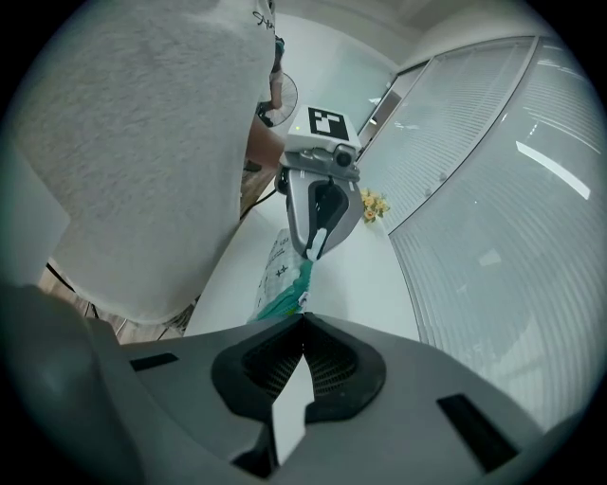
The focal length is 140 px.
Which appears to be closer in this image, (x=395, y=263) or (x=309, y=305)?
(x=309, y=305)

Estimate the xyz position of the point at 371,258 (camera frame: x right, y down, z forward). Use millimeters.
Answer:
(233, 51, 473)

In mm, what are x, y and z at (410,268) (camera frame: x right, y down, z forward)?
(438, 104, 512)

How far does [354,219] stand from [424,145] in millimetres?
918

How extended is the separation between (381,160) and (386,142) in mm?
208

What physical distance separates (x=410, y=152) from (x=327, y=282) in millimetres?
939

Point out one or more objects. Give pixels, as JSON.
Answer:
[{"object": "pouch", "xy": [281, 275]}]

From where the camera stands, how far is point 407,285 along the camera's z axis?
1.611 ft

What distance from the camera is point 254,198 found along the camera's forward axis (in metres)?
1.63

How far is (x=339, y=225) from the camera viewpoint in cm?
13.0

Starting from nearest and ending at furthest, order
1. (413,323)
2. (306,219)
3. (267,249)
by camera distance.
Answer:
1. (306,219)
2. (267,249)
3. (413,323)

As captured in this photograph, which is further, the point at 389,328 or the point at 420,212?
the point at 420,212

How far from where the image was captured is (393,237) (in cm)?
65.0

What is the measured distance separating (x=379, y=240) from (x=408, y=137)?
0.80 meters

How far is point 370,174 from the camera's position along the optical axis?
3.468 feet

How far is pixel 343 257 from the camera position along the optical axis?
0.41 meters

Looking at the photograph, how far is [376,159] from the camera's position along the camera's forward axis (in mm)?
1040

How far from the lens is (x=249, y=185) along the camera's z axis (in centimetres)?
174.8
